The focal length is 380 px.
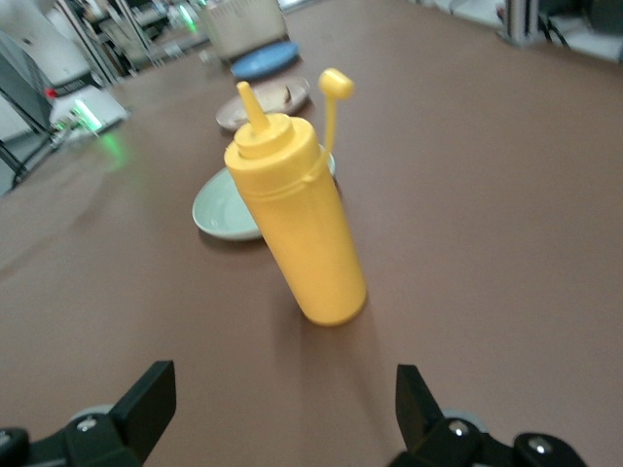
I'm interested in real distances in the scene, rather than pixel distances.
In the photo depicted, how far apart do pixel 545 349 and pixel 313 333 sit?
172 millimetres

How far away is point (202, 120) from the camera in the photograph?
2.844 feet

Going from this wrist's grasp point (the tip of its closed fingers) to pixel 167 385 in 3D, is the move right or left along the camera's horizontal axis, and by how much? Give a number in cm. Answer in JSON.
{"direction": "left", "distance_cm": 4.5}

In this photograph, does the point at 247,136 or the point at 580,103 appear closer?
the point at 247,136

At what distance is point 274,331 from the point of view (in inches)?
13.27

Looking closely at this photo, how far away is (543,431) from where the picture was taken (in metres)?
0.22

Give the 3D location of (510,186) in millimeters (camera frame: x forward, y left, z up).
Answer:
(382, -201, 50)

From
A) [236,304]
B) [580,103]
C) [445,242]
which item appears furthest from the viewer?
[580,103]

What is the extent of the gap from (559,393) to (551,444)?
0.559 feet

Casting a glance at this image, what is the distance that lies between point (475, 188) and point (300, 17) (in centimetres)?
132.8

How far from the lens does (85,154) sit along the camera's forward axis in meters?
0.97

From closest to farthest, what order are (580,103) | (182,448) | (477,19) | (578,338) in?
1. (578,338)
2. (182,448)
3. (580,103)
4. (477,19)

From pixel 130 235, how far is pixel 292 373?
1.242ft

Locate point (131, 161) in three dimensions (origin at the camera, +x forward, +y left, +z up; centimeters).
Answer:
(80.5, 39.1, 15.8)

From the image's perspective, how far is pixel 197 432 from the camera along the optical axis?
0.29m

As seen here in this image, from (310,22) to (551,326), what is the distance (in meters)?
1.34

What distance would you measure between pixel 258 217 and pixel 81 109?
3.487 feet

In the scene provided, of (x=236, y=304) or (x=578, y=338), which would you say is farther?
(x=236, y=304)

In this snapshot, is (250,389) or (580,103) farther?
(580,103)

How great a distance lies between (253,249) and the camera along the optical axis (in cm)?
43.8

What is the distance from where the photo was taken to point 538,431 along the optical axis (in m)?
0.22

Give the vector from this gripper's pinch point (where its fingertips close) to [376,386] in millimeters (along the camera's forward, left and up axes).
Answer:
(106, -56, -49)

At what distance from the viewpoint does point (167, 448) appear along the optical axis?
11.19 inches

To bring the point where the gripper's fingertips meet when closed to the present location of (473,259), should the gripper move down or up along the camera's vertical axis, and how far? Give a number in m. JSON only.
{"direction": "up", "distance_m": 0.039}

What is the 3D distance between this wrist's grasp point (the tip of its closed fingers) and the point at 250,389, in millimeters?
156

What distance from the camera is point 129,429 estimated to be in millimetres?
114

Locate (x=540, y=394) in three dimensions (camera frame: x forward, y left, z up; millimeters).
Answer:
(233, -142, -100)
